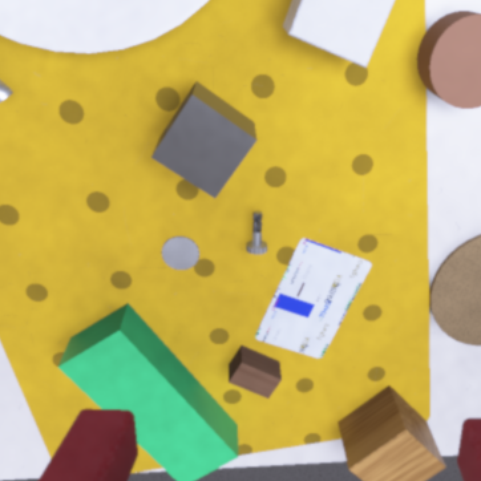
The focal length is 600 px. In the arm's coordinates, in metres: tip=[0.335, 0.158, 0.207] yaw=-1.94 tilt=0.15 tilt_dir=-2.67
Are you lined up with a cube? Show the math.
Cube: pixel (342, 7)
Where the gripper would land: (255, 128)
Error right in the picture ≈ 0.043 m
Error up in the picture ≈ 0.070 m
Picture right, in the arm's axes = (cos(yaw), sin(yaw)) = (cos(-1.94), sin(-1.94)) = (-0.361, -0.933)
Picture up, in the arm's axes = (-sin(yaw), cos(yaw)) = (0.933, -0.361)
Move = error right × picture right + error up × picture up = 0.043 × (-0.361, -0.933) + 0.070 × (0.933, -0.361) = (0.050, -0.065) m
Goal = tip + move = (0.335, 0.158) + (0.050, -0.065) = (0.385, 0.093) m
Distance to move = √(0.050² + (-0.065)²) = 0.082 m
Lined up (within 0.02 m)? 0.082 ≥ 0.02, so no
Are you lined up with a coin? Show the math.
Coin: pixel (180, 253)
Where the gripper would land: (255, 128)
Error right in the picture ≈ -0.051 m
Error up in the picture ≈ -0.082 m
Picture right, in the arm's axes = (cos(yaw), sin(yaw)) = (cos(-1.94), sin(-1.94)) = (-0.361, -0.933)
Picture up, in the arm's axes = (-sin(yaw), cos(yaw)) = (0.933, -0.361)
Move = error right × picture right + error up × picture up = -0.051 × (-0.361, -0.933) + (-0.082) × (0.933, -0.361) = (-0.058, 0.077) m
Goal = tip + move = (0.335, 0.158) + (-0.058, 0.077) = (0.277, 0.235) m
Distance to move = √((-0.058)² + 0.077²) = 0.096 m
Lined up (within 0.02 m)? 0.096 ≥ 0.02, so no
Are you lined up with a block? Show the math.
Block: pixel (205, 140)
Where the gripper would land: (255, 128)
Error right in the picture ≈ -0.028 m
Error up in the picture ≈ 0.003 m
Picture right, in the arm's axes = (cos(yaw), sin(yaw)) = (cos(-1.94), sin(-1.94)) = (-0.361, -0.933)
Picture up, in the arm's axes = (-sin(yaw), cos(yaw)) = (0.933, -0.361)
Move = error right × picture right + error up × picture up = -0.028 × (-0.361, -0.933) + 0.003 × (0.933, -0.361) = (0.013, 0.025) m
Goal = tip + move = (0.335, 0.158) + (0.013, 0.025) = (0.348, 0.183) m
Distance to move = √(0.013² + 0.025²) = 0.028 m
Lined up (within 0.02 m)? 0.028 ≥ 0.02, so no
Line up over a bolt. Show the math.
Bolt: pixel (257, 237)
Where the gripper would land: (255, 128)
Error right in the picture ≈ -0.001 m
Error up in the picture ≈ -0.068 m
Picture right, in the arm's axes = (cos(yaw), sin(yaw)) = (cos(-1.94), sin(-1.94)) = (-0.361, -0.933)
Picture up, in the arm's axes = (-sin(yaw), cos(yaw)) = (0.933, -0.361)
Move = error right × picture right + error up × picture up = -0.001 × (-0.361, -0.933) + (-0.068) × (0.933, -0.361) = (-0.063, 0.025) m
Goal = tip + move = (0.335, 0.158) + (-0.063, 0.025) = (0.272, 0.183) m
Distance to move = √((-0.063)² + 0.025²) = 0.068 m
Lined up to begin with (within 0.02 m)? 0.068 ≥ 0.02, so no
